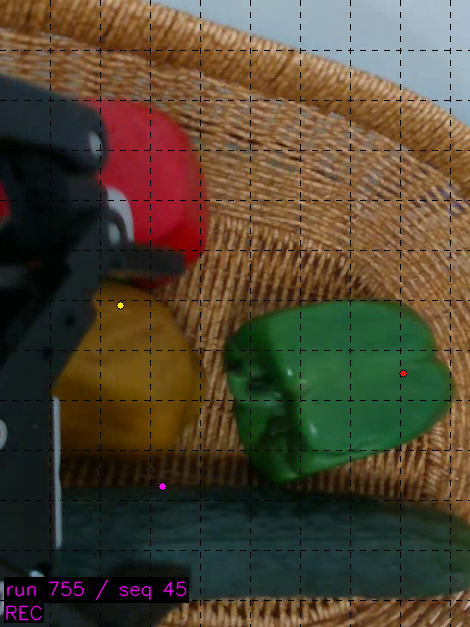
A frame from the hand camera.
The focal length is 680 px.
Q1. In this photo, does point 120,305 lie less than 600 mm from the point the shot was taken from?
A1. yep

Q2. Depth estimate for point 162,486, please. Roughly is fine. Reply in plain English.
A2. That's 244 mm.

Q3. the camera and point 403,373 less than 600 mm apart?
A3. yep

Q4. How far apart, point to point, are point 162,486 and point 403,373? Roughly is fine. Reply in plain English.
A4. About 99 mm apart.

